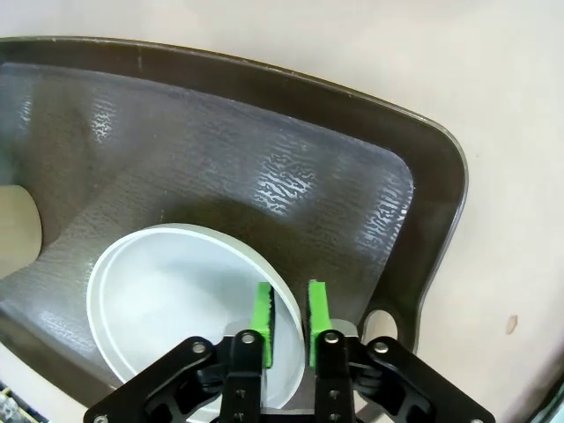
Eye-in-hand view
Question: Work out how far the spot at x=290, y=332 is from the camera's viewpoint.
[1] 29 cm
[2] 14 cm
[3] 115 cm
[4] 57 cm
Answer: 2

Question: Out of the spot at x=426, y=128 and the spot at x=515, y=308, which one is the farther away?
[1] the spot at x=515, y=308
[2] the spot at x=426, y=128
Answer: 1

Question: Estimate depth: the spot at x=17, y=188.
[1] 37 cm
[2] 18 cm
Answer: 2

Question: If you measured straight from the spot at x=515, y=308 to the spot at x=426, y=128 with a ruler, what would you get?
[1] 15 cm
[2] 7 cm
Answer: 1

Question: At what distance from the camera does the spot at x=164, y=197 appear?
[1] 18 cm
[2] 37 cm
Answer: 1

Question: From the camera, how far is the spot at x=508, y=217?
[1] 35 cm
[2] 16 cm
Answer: 2

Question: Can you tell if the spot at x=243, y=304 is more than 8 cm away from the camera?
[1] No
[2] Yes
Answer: 2

